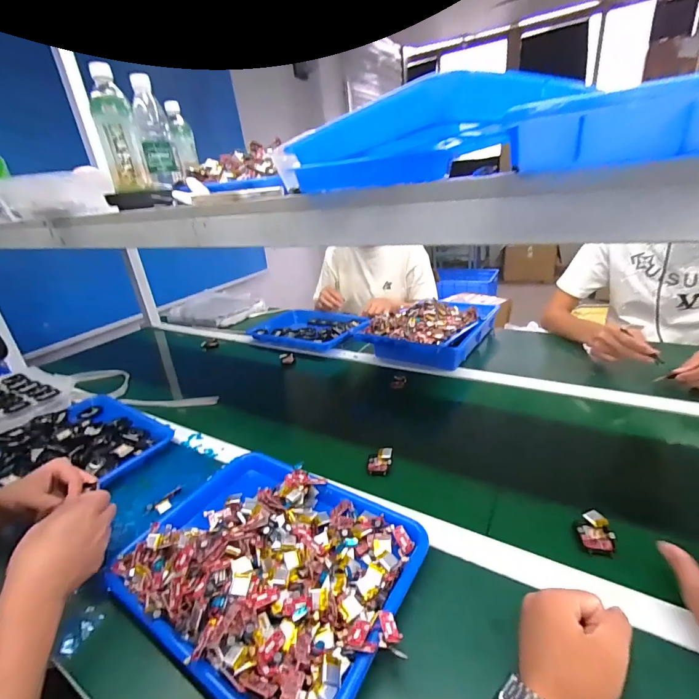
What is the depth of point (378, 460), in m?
0.603
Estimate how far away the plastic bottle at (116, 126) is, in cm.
61.6
